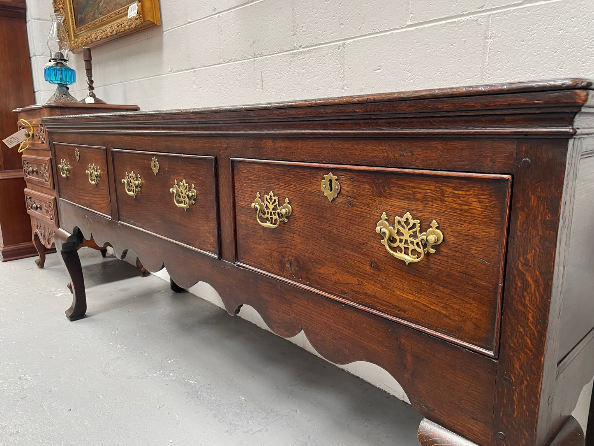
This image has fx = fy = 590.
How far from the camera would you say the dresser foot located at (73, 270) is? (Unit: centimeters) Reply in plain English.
About 245 cm.

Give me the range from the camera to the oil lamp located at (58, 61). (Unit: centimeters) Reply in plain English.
Somewhere near 291 cm.

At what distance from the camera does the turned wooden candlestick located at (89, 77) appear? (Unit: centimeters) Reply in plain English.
292 cm, roughly.

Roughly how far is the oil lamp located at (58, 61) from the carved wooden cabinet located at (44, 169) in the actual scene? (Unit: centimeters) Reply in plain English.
They're about 76 cm apart.

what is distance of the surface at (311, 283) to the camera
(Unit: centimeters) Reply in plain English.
The camera is 143 cm from the surface at (311, 283).

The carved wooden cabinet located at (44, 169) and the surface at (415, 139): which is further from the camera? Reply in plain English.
The carved wooden cabinet located at (44, 169) is deeper.

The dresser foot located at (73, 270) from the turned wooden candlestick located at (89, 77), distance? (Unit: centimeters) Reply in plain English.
Estimated: 104 cm.

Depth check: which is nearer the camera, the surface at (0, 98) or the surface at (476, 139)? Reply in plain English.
It looks like the surface at (476, 139) is nearer.

